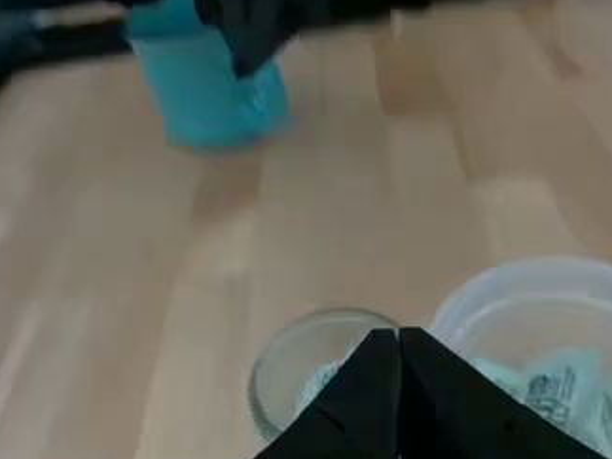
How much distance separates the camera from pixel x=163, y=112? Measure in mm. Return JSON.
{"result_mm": 470}
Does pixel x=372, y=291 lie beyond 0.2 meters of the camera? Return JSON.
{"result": true}
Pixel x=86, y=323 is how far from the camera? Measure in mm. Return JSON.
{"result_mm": 357}
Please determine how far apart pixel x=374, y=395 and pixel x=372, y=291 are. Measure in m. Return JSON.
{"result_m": 0.265}
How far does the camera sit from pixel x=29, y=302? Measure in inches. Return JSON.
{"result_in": 14.9}
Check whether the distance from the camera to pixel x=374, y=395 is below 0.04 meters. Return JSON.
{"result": false}
